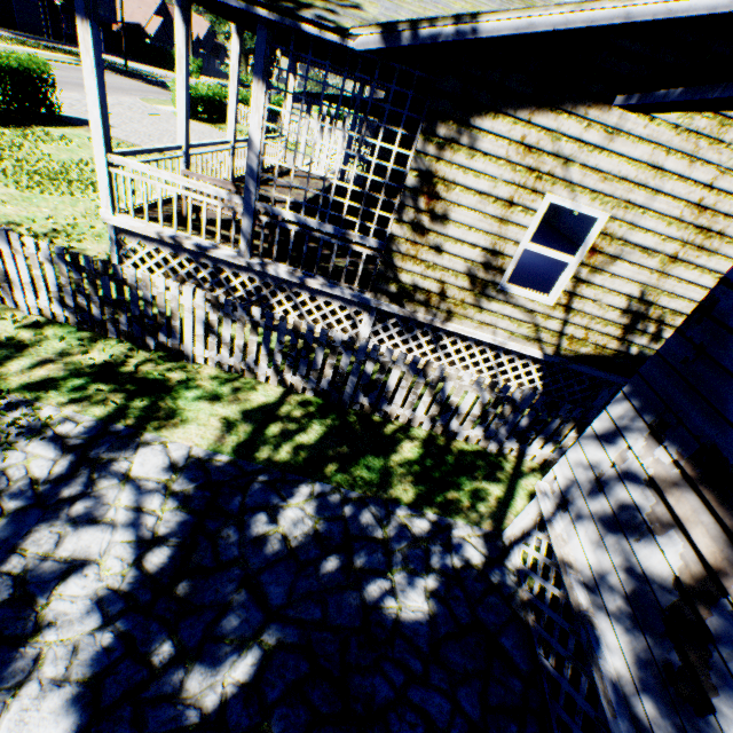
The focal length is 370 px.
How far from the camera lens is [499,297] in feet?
21.4

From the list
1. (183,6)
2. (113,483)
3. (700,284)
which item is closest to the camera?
(113,483)

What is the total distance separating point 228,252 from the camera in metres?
6.67

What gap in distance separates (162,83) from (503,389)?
1859 inches

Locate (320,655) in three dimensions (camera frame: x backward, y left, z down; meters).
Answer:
(-3.21, 0.41, 2.53)

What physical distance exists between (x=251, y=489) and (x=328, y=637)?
1.71 metres

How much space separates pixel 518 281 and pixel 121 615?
11.1 m

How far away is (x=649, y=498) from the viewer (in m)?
2.86

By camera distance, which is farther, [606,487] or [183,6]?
[183,6]

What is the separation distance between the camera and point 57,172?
10273 mm

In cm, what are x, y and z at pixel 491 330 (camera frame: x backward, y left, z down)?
(-689, -236, -68)

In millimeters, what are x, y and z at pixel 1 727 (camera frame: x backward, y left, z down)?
(-2428, 2416, 2394)

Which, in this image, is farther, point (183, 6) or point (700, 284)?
point (183, 6)

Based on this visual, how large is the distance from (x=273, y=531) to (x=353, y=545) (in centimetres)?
89

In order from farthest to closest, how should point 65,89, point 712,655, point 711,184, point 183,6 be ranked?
point 65,89 → point 183,6 → point 711,184 → point 712,655

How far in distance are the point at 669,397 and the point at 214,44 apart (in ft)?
309

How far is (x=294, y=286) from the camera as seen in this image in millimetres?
6984

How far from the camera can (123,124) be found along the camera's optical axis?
17.3 metres

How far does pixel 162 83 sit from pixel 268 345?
149 feet

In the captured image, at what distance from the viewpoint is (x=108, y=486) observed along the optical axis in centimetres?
386

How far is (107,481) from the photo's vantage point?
3.89 metres

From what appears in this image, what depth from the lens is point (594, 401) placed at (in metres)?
7.48
